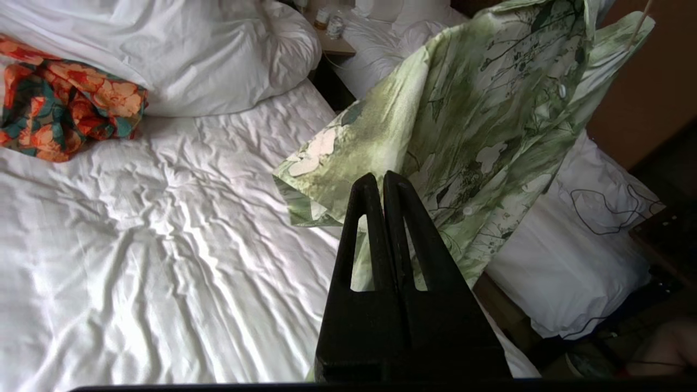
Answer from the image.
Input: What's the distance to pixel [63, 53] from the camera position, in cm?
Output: 74.9 cm
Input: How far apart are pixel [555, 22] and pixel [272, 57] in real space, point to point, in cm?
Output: 94.2 cm
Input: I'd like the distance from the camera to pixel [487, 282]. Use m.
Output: 1.617 m
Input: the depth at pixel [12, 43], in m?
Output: 0.686 m
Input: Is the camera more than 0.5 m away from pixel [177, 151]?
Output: yes
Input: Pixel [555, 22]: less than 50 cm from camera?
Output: yes
